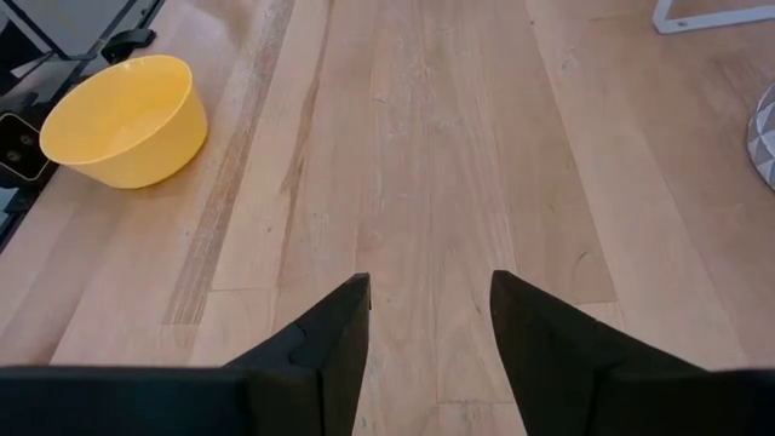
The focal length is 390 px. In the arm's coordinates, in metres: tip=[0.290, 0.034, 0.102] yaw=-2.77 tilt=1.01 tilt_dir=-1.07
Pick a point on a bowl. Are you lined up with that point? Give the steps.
Bowl: at (125, 127)
Spot straight below the gripper: (454, 383)
Gap right in the picture ≈ -0.265 m
Gap up in the picture ≈ 0.220 m
Picture right, in the arm's axes = (cos(yaw), sin(yaw)) = (cos(-2.77), sin(-2.77)) = (-0.932, -0.363)
Picture up, in the arm's axes = (-sin(yaw), cos(yaw)) = (0.363, -0.932)
Move = gap right × picture right + gap up × picture up = -0.265 × (-0.932, -0.363) + 0.220 × (0.363, -0.932) = (0.327, -0.109) m
Goal = tip + move = (0.290, 0.034) + (0.327, -0.109) = (0.617, -0.075) m
Length of the move = √(0.327² + (-0.109)²) = 0.345 m
Lined up (within 0.02 m)? 0.345 ≥ 0.02, so no
